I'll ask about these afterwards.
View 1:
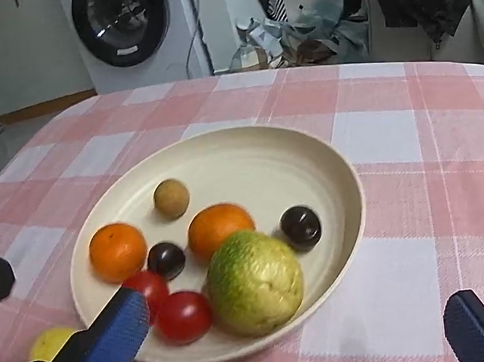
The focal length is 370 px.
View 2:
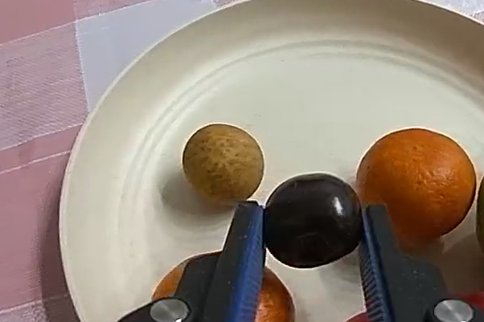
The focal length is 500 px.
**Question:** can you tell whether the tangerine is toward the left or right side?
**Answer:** right

